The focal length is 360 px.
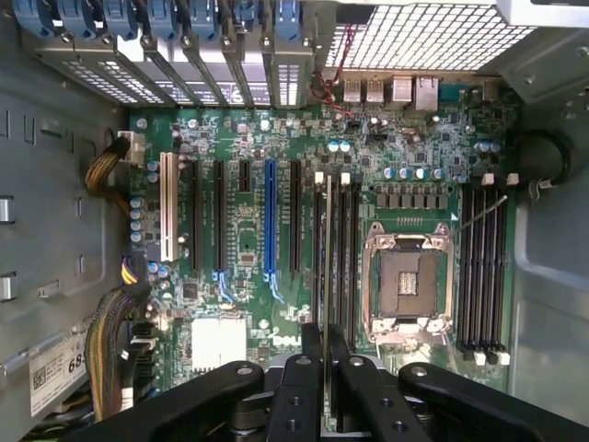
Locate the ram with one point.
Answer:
(327,282)

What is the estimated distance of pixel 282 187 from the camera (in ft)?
0.980

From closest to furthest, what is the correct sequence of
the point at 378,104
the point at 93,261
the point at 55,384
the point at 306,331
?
1. the point at 306,331
2. the point at 55,384
3. the point at 93,261
4. the point at 378,104

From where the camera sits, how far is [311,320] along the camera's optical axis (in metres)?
0.305

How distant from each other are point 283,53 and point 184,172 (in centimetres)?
14.5

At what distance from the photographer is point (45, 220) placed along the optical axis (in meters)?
0.205

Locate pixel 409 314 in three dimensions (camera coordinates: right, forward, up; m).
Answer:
(0.097, 0.305, -0.075)

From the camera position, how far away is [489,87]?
274mm

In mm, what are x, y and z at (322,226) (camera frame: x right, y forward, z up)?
(24, 300, -1)

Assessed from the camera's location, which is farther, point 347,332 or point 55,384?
point 347,332

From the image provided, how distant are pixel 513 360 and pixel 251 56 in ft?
1.030

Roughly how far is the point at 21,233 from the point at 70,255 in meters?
0.045

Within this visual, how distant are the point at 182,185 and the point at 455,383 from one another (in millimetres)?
254

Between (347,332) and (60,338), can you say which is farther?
(347,332)

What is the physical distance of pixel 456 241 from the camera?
0.998ft

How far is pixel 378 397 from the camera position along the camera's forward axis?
86 mm

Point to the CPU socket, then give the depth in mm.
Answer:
(405, 286), 304 mm

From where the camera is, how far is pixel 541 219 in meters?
0.279

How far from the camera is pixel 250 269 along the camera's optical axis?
0.303m
